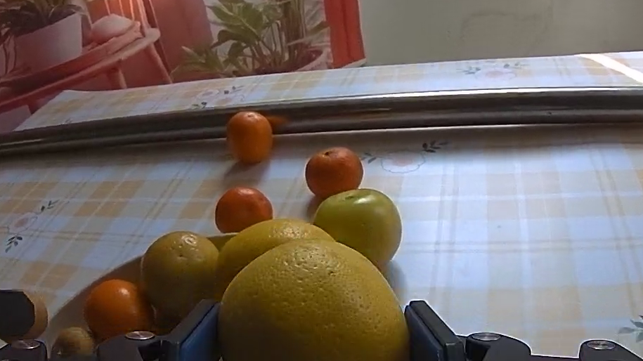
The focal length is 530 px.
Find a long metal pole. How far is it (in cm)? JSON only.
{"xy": [496, 105], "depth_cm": 37.2}
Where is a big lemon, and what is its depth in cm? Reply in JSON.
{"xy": [312, 333], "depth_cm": 11.2}
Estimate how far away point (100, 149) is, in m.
0.49
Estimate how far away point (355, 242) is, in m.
0.27
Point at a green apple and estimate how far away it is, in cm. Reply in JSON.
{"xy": [363, 219], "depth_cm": 26.8}
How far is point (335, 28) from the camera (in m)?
1.24
